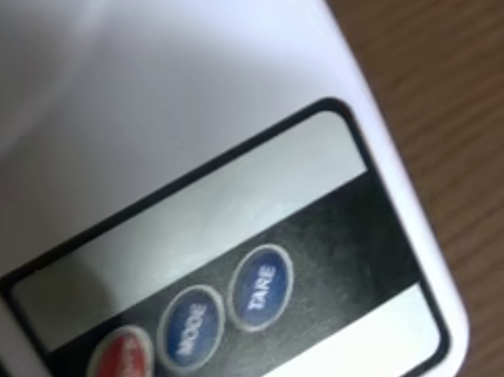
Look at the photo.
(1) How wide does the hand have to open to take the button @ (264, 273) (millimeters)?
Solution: 11 millimeters
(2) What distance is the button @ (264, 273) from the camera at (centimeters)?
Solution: 12.1 centimeters
